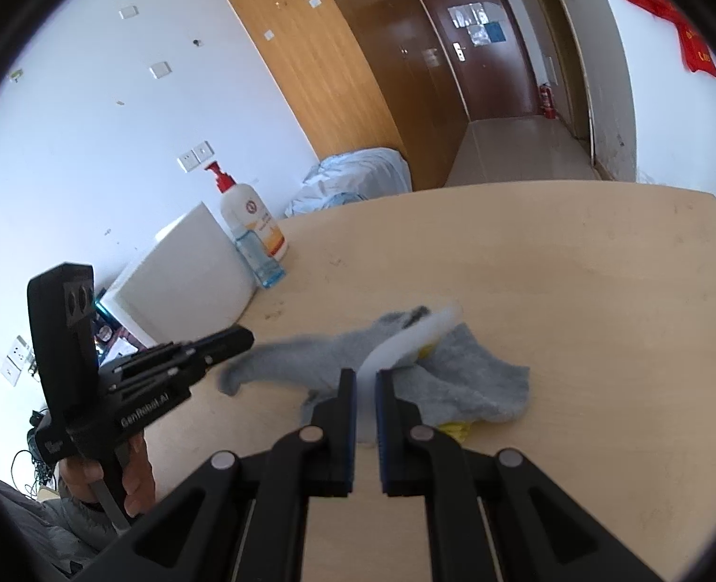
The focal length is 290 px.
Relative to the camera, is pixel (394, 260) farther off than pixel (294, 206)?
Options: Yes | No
No
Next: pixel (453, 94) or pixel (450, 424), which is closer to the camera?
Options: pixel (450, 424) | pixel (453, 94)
pixel (450, 424)
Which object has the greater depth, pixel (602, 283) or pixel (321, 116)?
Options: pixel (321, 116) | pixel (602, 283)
pixel (321, 116)
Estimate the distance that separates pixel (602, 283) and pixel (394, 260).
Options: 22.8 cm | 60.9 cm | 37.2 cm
22.8 cm
